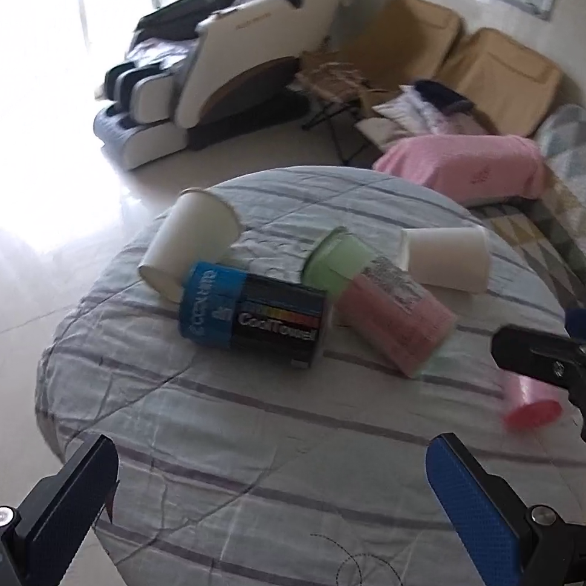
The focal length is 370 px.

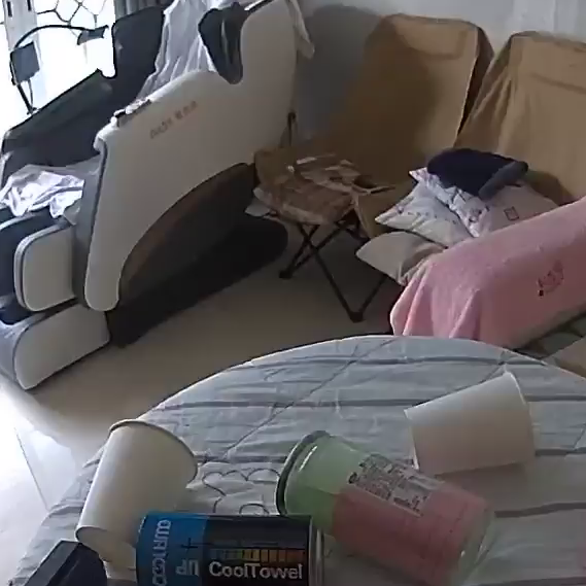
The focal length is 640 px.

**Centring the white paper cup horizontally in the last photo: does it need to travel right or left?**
left

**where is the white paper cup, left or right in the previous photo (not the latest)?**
left

